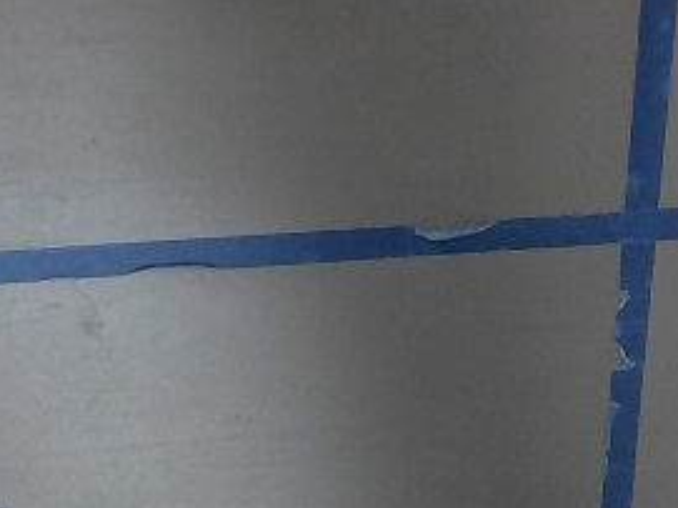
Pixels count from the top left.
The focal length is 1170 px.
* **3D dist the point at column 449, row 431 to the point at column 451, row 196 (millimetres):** 76
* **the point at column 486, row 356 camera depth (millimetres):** 347
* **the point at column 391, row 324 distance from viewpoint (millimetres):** 340
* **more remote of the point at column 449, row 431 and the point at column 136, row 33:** point at column 449, row 431
